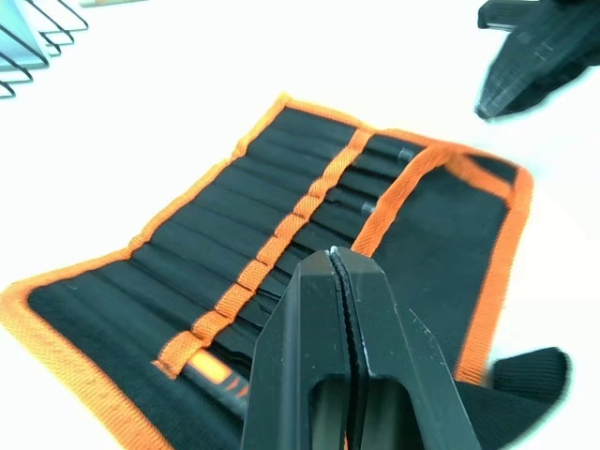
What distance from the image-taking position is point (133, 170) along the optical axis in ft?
0.73

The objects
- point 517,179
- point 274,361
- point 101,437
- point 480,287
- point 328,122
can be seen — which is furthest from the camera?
point 328,122

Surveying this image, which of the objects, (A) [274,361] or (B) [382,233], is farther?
(B) [382,233]

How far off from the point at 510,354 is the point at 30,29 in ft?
1.40

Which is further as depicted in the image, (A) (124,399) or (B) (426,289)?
(B) (426,289)

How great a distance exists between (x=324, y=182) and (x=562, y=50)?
11.8 centimetres

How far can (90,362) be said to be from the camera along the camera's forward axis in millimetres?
142

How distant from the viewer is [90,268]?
0.574 ft

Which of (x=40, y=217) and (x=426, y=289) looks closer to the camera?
(x=426, y=289)

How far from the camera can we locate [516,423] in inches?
4.68

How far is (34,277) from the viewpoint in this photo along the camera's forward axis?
0.17 metres

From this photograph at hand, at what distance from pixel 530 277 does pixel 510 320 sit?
25 mm

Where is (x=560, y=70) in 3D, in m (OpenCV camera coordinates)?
(0.103, -0.061, 0.145)

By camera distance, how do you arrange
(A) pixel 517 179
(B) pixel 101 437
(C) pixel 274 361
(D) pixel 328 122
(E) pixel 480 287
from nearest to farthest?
(C) pixel 274 361
(B) pixel 101 437
(E) pixel 480 287
(A) pixel 517 179
(D) pixel 328 122

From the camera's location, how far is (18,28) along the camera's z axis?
1.035 ft

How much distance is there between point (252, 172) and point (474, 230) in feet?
0.41

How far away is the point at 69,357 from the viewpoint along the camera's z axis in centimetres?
14.4

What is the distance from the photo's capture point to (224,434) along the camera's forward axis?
0.400 ft

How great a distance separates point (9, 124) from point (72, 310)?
20.5 centimetres

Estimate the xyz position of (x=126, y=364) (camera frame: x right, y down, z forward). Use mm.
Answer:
(-67, 54, 141)

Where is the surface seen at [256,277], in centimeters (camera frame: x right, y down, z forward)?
(-2.0, 2.4, 16.9)

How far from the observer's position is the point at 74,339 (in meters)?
0.15

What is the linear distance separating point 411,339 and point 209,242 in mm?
138
